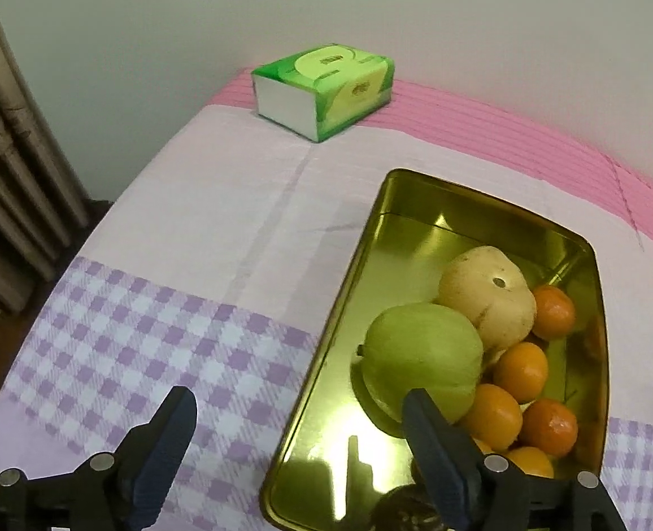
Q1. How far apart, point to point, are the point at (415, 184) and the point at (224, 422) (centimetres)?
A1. 20.4 centimetres

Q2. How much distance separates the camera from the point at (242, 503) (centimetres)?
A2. 15.2 centimetres

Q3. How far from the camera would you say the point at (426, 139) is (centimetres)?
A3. 34.9 centimetres

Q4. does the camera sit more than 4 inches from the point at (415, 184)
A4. yes

